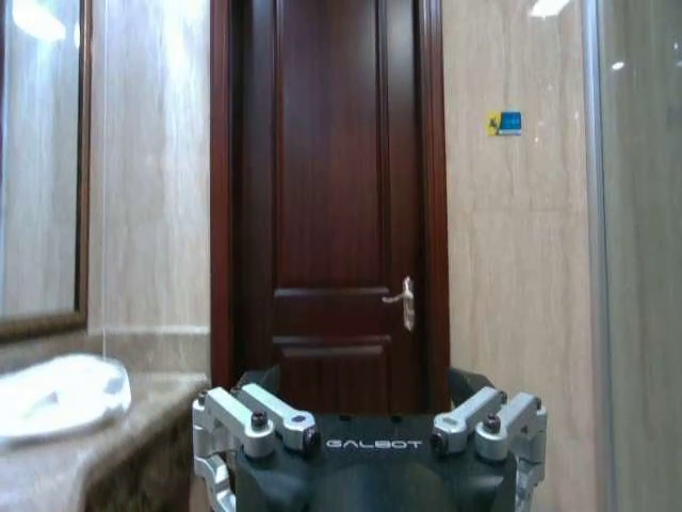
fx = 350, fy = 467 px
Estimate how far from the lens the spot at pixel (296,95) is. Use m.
1.258 meters
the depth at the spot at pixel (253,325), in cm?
123.0 centimeters
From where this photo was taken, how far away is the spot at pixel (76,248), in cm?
103.4 centimeters
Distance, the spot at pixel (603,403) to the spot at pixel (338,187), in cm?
102.3 centimeters
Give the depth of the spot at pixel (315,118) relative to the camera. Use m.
1.256 meters
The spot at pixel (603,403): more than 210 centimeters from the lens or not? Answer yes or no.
no
